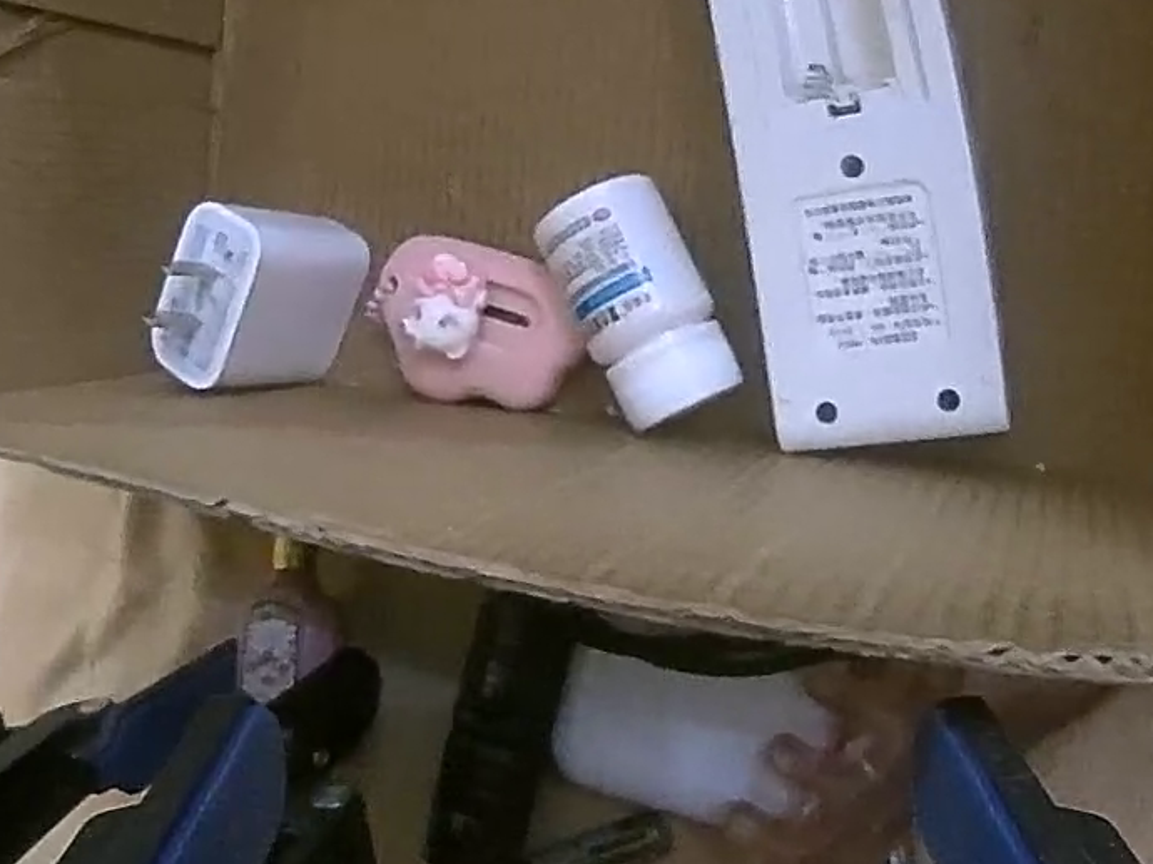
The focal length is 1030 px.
Q: Seen from the camera, which direction should I sweep my arm to get from the white remote over to the white pill bottle at pixel (639, 304): left or right? Answer in JSON.
A: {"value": "left"}
Q: Using screen coordinates where y increases downward, is the dy needed to move a cursor from the white remote to the pink keychain positive or negative? Answer in JSON.
A: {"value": "positive"}
Q: When the white remote and the white pill bottle at pixel (639, 304) are slid together sideways, which edge of the white remote makes contact, right or left? Answer in JSON.
A: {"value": "left"}
Q: Explaining to a person looking back at the camera: is the white charger on their right or left relative to the pink keychain? Answer in JSON.
A: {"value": "right"}
Q: Pulling a blind down over this picture from the top, which disappears first: the white charger or the white remote? Answer in JSON.
A: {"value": "the white remote"}
